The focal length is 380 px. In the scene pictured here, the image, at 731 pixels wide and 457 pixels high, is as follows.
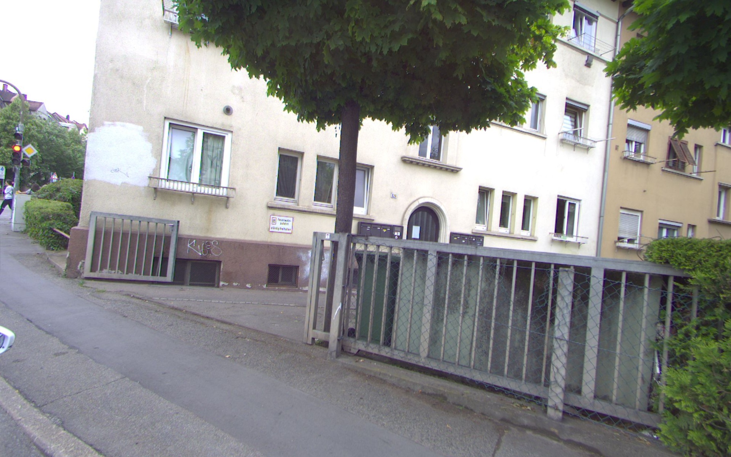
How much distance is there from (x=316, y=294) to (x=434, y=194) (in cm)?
390

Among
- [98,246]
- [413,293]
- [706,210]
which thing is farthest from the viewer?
[706,210]

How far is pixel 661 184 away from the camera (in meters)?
13.5

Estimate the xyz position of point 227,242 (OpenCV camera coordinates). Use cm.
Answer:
(-279, 8, 748)

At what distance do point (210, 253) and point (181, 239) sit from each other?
22.1 inches

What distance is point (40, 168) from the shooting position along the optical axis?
52.2 metres

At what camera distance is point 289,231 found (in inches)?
319

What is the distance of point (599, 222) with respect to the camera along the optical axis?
1239 cm

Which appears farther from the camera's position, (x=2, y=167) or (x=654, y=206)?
(x=2, y=167)

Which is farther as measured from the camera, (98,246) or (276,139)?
(276,139)

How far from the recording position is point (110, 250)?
21.6ft

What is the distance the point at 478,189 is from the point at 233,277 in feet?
21.6

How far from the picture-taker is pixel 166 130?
23.2 feet

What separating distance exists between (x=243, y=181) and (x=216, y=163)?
0.59 m

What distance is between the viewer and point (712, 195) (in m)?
14.7

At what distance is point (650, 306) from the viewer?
270 centimetres

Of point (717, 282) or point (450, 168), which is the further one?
point (450, 168)

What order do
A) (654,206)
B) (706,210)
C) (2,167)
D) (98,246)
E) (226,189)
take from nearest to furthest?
(98,246) → (226,189) → (654,206) → (706,210) → (2,167)

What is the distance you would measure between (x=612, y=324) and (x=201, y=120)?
7302mm

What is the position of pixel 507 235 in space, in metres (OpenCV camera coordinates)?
(3.97, -0.10, 10.65)

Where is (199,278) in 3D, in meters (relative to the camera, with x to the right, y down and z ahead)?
(-3.31, 0.75, 7.42)

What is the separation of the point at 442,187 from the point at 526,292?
22.3 feet

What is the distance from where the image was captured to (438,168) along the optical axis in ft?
31.4
